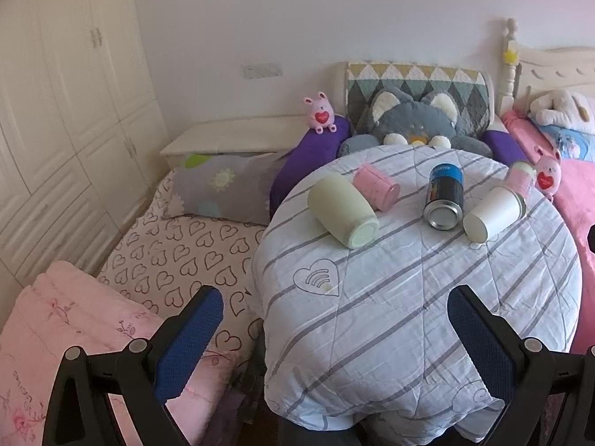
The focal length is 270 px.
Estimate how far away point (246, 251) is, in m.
1.002
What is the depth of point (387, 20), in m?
1.073
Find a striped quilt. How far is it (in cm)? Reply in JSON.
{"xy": [383, 298], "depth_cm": 33.7}
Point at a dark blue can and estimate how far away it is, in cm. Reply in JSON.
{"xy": [445, 195], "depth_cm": 39.8}
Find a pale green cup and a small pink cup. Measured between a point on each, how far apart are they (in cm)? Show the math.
Pale green cup: pixel (342, 212), depth ~ 39.0 cm
Small pink cup: pixel (377, 187), depth ~ 44.3 cm
Difference across the image ~ 7.2 cm
Depth difference = 44.3 - 39.0 = 5.3 cm
Straight-line distance = sqrt(difference across the image**2 + depth difference**2) = sqrt(7.2**2 + 5.3**2) = 8.9 cm
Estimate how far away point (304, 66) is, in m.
1.330
